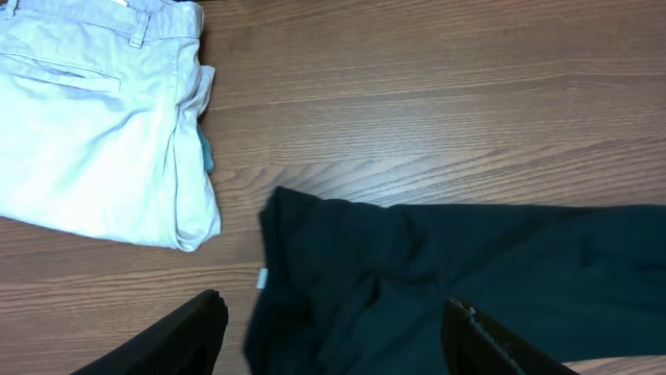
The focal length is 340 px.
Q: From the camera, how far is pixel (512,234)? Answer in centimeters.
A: 44.4 centimeters
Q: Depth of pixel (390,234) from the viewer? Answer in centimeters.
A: 43.2 centimeters
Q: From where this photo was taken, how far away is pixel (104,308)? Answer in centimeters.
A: 42.3 centimeters
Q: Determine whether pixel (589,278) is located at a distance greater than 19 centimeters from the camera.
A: Yes
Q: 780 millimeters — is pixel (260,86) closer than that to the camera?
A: Yes
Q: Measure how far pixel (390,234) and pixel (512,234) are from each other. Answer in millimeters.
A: 164 millimeters
